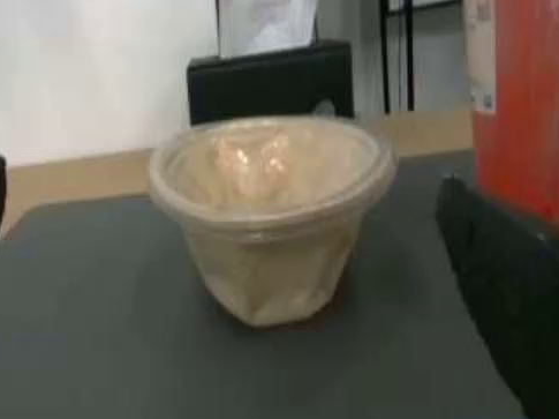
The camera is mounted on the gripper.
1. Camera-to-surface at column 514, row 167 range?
39.9 centimeters
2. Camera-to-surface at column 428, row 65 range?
295.9 centimeters
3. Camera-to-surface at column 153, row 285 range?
39.6 centimeters
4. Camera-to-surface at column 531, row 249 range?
10.6 centimeters
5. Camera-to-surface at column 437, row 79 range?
297.7 centimeters
